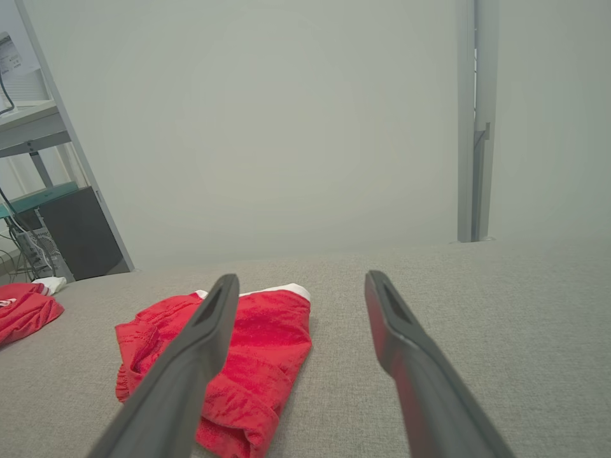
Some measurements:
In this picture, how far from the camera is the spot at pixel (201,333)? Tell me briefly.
Maybe 7.9 cm.

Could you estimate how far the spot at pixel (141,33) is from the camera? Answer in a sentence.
It's 70.3 cm away.

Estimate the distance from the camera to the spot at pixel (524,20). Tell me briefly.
Roughly 57.6 cm from the viewpoint.

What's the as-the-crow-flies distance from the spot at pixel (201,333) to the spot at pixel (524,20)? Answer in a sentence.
They're about 75.7 cm apart.

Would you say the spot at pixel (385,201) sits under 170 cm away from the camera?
yes

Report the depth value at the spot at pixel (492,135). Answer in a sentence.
That's 65.3 cm.

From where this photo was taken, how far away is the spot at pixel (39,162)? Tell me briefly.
Depth: 161.4 cm.

